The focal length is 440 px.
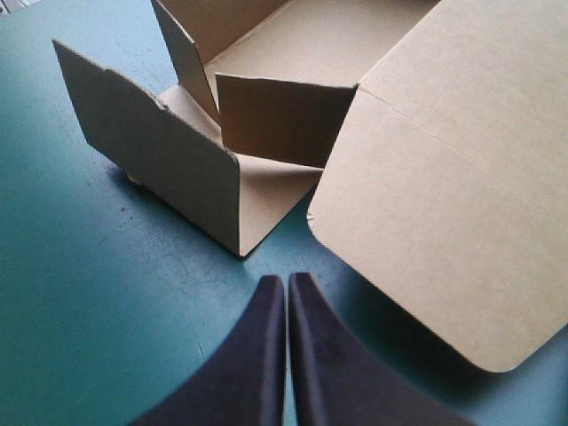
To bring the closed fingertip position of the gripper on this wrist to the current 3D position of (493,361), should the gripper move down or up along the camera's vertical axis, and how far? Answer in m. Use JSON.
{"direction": "down", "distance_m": 0.036}

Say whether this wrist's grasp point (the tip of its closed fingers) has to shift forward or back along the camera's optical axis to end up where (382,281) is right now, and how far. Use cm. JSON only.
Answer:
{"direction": "forward", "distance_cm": 7.2}

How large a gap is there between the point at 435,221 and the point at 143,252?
0.203 m

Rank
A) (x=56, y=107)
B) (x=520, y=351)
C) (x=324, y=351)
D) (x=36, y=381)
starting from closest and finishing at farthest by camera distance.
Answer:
(x=324, y=351) → (x=520, y=351) → (x=36, y=381) → (x=56, y=107)

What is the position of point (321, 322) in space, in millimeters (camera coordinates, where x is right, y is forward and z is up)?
(8, 89, -27)

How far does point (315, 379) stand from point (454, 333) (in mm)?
132

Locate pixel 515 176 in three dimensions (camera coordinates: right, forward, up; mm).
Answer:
(104, 197, 7)

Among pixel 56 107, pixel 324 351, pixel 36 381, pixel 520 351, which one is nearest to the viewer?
pixel 324 351

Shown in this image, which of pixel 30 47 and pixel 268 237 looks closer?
pixel 268 237

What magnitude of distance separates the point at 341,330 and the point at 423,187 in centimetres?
13.0

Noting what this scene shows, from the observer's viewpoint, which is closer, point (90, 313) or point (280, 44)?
point (90, 313)

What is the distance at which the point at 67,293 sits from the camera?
11.79 inches

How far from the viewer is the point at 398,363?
0.246 metres

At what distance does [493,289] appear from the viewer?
18.5cm

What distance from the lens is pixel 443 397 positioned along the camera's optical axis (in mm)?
233

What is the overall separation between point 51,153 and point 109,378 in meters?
0.214

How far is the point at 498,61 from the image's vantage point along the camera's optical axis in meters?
0.216

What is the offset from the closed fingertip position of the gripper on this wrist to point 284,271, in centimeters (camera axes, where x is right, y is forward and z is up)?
(0.1, 16.8, -2.1)

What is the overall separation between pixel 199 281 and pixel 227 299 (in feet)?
0.079

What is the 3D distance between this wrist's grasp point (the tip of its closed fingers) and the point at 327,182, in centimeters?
10.0

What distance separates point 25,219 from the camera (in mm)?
344

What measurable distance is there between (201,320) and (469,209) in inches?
6.73

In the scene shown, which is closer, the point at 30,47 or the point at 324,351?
the point at 324,351

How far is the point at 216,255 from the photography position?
30.1 centimetres

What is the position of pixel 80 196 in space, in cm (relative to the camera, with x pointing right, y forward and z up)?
(-15.9, 35.1, -0.4)

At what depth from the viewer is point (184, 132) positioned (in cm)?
24.7

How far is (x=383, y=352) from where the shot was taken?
250 millimetres
